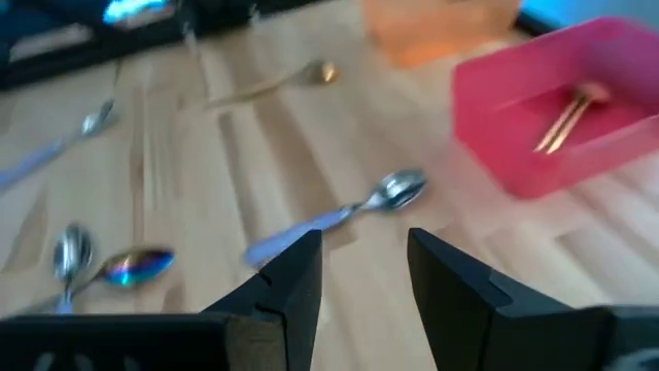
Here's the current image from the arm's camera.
Operator: How far to the left or right of where the gripper is pointing is the purple handle at pixel (271, 246) in mm?
Robot: left by 64 millimetres
Operator: fingertips to the pink bin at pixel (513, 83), forward component along the gripper's axis only in mm?
Robot: 261 millimetres
Operator: Is the purple handle at pixel (271, 246) higher or lower than the gripper's aim point in the wrist camera, and by what distance in mm?
Robot: down by 89 millimetres
